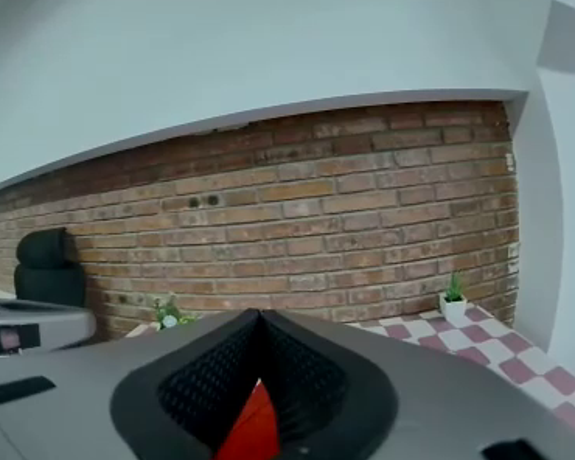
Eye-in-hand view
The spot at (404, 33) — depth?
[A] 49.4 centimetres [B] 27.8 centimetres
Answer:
A
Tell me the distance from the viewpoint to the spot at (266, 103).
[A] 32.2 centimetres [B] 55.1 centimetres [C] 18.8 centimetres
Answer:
B
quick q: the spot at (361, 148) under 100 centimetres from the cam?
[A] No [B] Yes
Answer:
B
